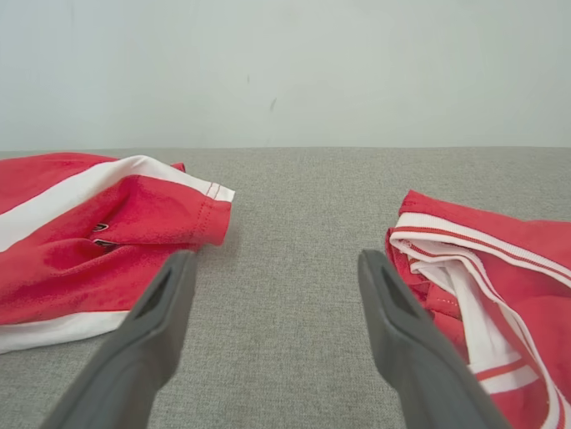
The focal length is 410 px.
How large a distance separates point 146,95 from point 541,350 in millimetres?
555

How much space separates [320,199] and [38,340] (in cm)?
20.8

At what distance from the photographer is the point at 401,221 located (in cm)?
24.1

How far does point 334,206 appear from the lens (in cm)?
31.5

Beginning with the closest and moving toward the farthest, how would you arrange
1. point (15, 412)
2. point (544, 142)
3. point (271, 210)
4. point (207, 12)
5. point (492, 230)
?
point (15, 412), point (492, 230), point (271, 210), point (207, 12), point (544, 142)

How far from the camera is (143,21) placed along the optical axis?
1.718ft

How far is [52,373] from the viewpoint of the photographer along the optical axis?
7.96 inches

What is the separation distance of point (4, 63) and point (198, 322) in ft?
1.840

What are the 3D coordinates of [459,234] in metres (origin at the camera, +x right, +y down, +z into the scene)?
(0.097, 0.011, 0.226)

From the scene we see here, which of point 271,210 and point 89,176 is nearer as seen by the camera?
point 89,176

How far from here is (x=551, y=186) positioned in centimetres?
34.7

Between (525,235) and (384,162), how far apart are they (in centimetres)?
18.1

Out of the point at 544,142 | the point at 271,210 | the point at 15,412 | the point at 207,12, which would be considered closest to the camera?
the point at 15,412

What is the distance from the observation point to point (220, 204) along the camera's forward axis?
0.789 feet

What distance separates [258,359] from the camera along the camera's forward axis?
20.5cm

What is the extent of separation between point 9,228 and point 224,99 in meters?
0.394

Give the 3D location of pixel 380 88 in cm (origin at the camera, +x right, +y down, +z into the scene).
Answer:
(12.7, -16.8, 54.3)

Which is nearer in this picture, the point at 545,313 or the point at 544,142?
the point at 545,313

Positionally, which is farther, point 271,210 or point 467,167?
point 467,167

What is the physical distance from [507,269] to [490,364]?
0.186ft

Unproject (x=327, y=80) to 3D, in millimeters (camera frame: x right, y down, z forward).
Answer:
(56, -178, 544)

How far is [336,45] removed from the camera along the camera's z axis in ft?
1.708

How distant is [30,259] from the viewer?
0.212 metres
